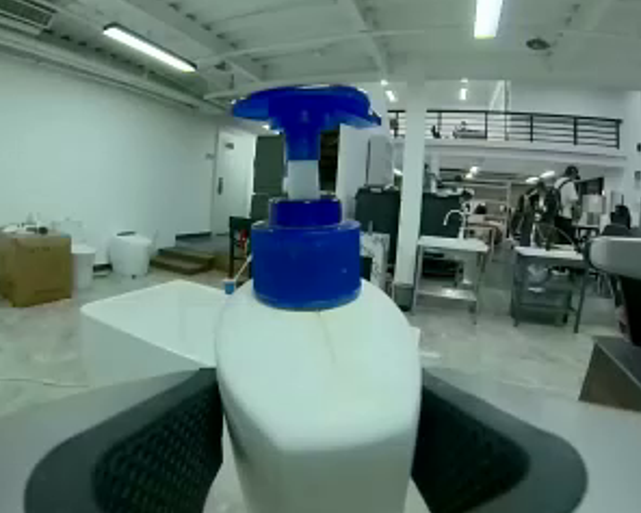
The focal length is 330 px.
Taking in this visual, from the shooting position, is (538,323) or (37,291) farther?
(538,323)

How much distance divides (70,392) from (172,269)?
10.004 feet

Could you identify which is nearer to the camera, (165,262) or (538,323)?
(538,323)

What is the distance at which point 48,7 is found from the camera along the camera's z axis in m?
1.937

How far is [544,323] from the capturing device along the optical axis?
10.855ft

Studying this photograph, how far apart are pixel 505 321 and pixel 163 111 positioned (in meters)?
5.554

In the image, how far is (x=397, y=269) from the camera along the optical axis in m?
3.831

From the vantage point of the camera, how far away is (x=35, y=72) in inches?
103.65

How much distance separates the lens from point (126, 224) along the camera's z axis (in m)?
4.303

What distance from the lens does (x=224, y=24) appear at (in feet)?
9.369

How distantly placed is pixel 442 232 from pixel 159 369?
11.214ft

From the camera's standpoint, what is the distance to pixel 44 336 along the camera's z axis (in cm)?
208.7

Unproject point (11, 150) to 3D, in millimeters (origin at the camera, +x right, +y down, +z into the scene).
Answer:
(-3389, -1064, 2640)

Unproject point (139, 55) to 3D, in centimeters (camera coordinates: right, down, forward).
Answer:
(-239.7, -260.9, 346.8)

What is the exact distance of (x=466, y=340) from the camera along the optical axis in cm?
289.8

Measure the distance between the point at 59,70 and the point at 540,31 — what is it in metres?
5.358

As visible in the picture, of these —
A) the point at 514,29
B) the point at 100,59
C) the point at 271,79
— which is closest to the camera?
the point at 514,29
